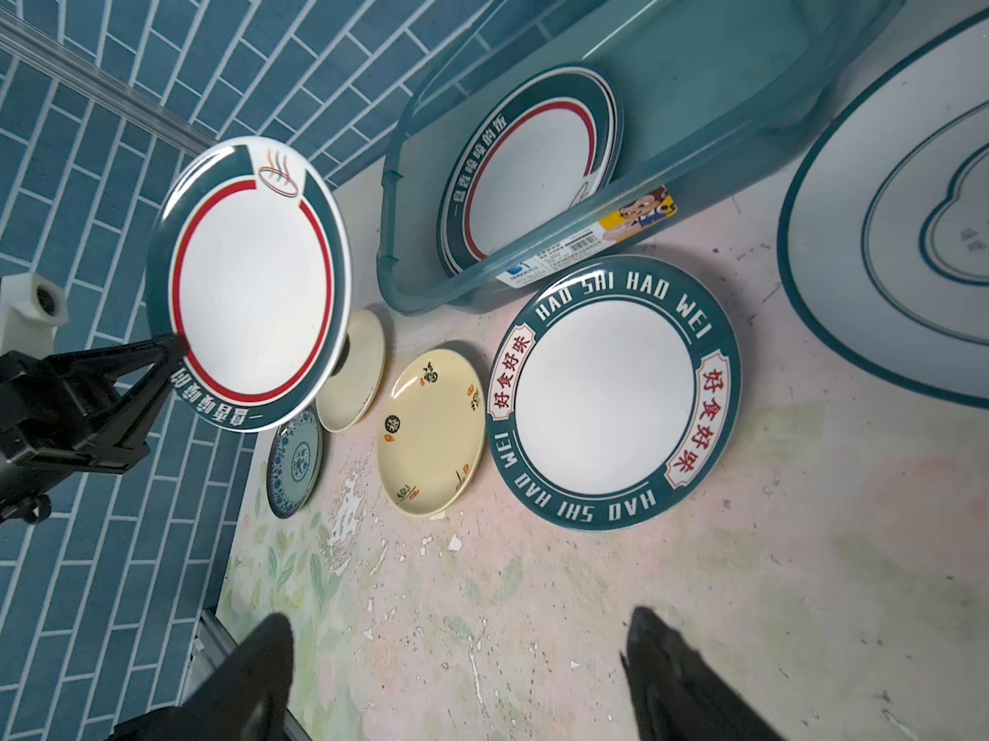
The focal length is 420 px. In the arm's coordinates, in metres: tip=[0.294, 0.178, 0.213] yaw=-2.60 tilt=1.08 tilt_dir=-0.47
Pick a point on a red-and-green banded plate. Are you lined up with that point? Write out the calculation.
Red-and-green banded plate: at (248, 263)
Where the gripper would land if it went straight down: (713, 595)
Error right in the image ≈ -0.202 m
Error up in the image ≈ 0.198 m
Image right, in the arm's axes = (cos(yaw), sin(yaw)) = (cos(-2.60), sin(-2.60)) = (-0.857, -0.516)
Image up, in the arm's axes = (-sin(yaw), cos(yaw)) = (0.516, -0.857)
Move = error right × image right + error up × image up = -0.202 × (-0.857, -0.516) + 0.198 × (0.516, -0.857) = (0.275, -0.065) m
New position = tip + move = (0.294, 0.178) + (0.275, -0.065) = (0.569, 0.113) m
Length of the move = √(0.275² + (-0.065)²) = 0.283 m
Lined up (within 0.02 m)? 0.283 ≥ 0.02, so no
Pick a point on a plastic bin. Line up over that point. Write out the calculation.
Plastic bin: at (722, 71)
Where the gripper would land if it went straight down: (713, 595)
Error right in the image ≈ 0.073 m
Error up in the image ≈ 0.319 m
Image right, in the arm's axes = (cos(yaw), sin(yaw)) = (cos(-2.60), sin(-2.60)) = (-0.857, -0.516)
Image up, in the arm's axes = (-sin(yaw), cos(yaw)) = (0.516, -0.857)
Move = error right × image right + error up × image up = 0.073 × (-0.857, -0.516) + 0.319 × (0.516, -0.857) = (0.102, -0.311) m
New position = tip + move = (0.294, 0.178) + (0.102, -0.311) = (0.396, -0.133) m
Length of the move = √(0.102² + (-0.311)²) = 0.327 m
Already lined up (within 0.02 m)? 0.327 ≥ 0.02, so no
